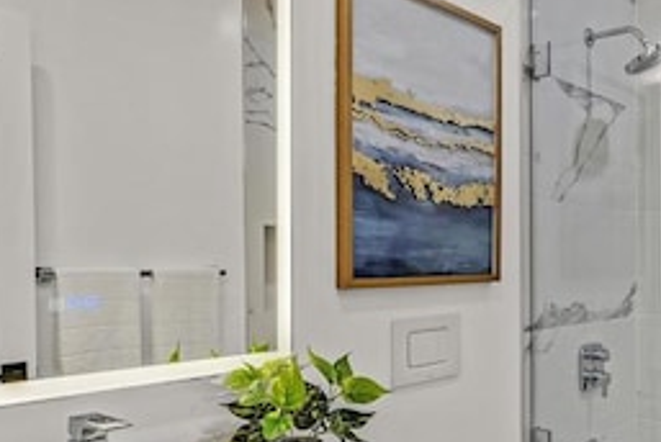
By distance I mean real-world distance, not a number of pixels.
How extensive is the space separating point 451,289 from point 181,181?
2.43ft

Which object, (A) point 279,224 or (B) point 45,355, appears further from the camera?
(A) point 279,224

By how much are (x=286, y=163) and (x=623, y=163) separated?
129 centimetres

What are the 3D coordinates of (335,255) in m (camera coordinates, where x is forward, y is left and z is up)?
(1.49, -0.02, -0.08)

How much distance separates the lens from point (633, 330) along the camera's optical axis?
86.0 inches

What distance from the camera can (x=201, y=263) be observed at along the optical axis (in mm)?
1348

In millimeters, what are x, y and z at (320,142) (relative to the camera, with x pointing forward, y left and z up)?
(1485, 7, 160)

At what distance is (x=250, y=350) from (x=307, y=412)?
0.62 ft

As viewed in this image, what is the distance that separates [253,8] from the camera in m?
1.41

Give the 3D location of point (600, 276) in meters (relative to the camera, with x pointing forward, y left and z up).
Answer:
(2.15, -0.90, -0.18)

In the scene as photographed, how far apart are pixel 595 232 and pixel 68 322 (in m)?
1.60

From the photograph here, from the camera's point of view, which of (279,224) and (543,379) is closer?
(279,224)

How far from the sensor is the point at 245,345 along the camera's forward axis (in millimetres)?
1360

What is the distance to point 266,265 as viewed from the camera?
1401mm

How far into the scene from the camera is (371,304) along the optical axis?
1556 millimetres

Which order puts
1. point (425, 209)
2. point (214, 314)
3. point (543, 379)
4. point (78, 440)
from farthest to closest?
1. point (543, 379)
2. point (425, 209)
3. point (214, 314)
4. point (78, 440)

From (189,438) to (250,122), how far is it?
1.95ft

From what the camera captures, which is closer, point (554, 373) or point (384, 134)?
point (384, 134)

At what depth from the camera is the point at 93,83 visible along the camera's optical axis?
4.09 ft

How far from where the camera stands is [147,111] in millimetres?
1307

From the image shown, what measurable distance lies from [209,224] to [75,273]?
0.25 meters

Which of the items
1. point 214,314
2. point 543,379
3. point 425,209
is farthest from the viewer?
point 543,379

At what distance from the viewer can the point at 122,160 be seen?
1270 millimetres
